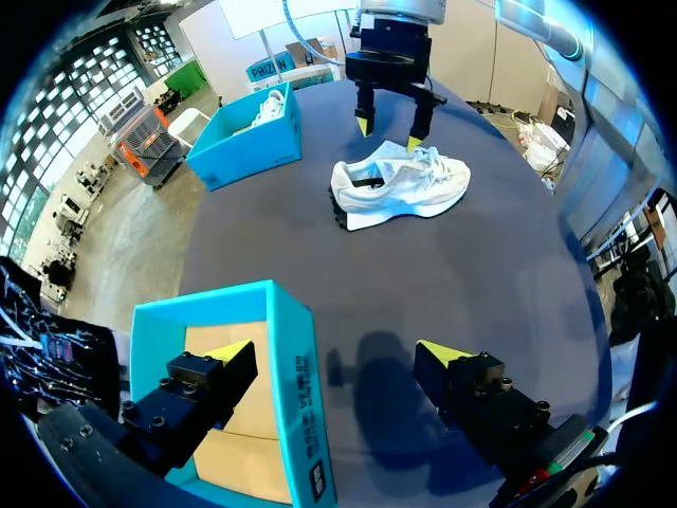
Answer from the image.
**How far is pixel (203, 108) located from pixel (437, 206)? (Unit: centimetres) Answer in a sentence.**
The 3D distance between pixel (203, 108) and pixel (437, 206) comes to 540.9 centimetres.

**Tell me the depth offset from pixel (459, 321) to pixel (203, 108). (Unit: centimetres) Answer in a sentence.**
Along the optical axis, pixel (203, 108) is offset behind pixel (459, 321) by 312.4 centimetres.

**In the actual world, pixel (509, 329) is how far from pixel (193, 182)? (Unit: centimetres) Answer in a sentence.**
Taking depth into account, pixel (509, 329) and pixel (193, 182) are 289.3 centimetres apart.

**How far from pixel (322, 234) is pixel (444, 137)? (Unit: centimetres) Answer in a sentence.**
The Euclidean distance from pixel (444, 137) to pixel (322, 234) measures 44.8 centimetres.

**What's the camera's distance to pixel (437, 206)? (Unit: centimetres) Answer in a sentence.**
From where the picture was taken, pixel (437, 206) is about 38.0 centimetres away.

**Is distance camera to pixel (444, 137) smaller than 40 centimetres? Answer yes or no.**
no

